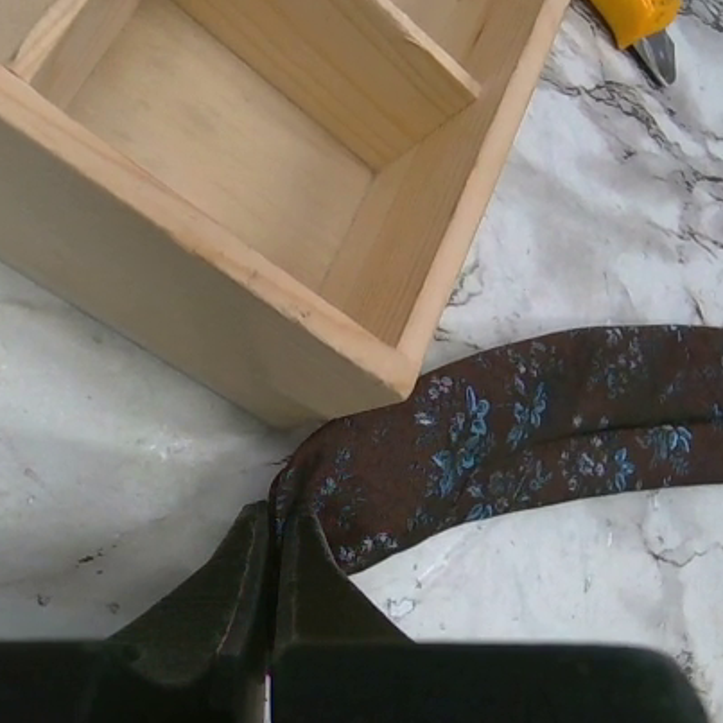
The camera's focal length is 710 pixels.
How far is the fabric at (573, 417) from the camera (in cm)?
21.8
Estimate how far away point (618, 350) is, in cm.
21.9
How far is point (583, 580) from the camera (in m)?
0.218
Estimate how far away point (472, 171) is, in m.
0.139
